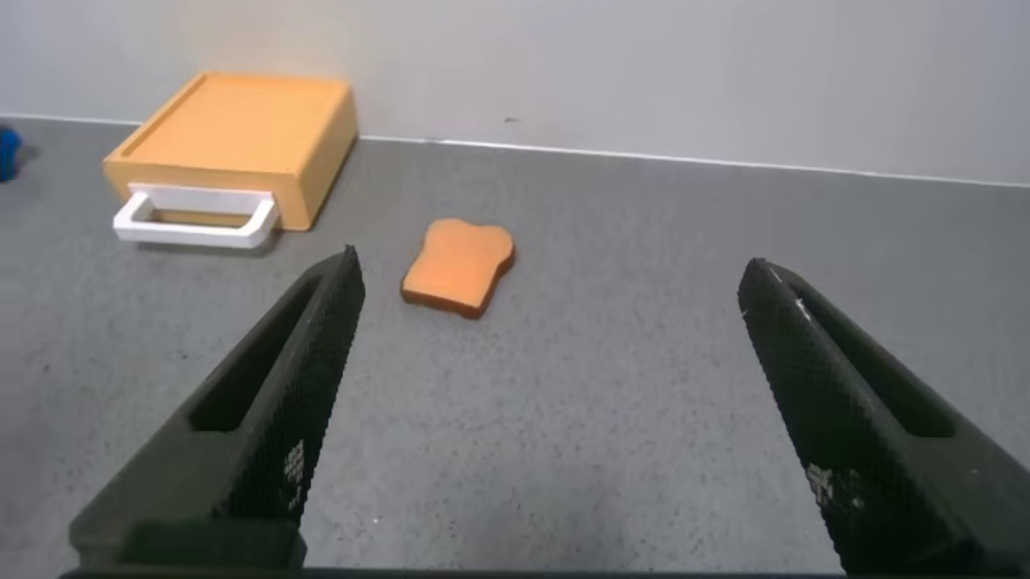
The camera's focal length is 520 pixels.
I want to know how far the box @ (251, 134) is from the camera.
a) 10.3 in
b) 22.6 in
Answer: b) 22.6 in
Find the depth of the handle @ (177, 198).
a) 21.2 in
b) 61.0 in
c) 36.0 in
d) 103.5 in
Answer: a) 21.2 in
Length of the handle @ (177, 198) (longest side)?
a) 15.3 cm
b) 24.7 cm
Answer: a) 15.3 cm
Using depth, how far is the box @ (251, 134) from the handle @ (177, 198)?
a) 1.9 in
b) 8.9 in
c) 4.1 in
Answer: c) 4.1 in
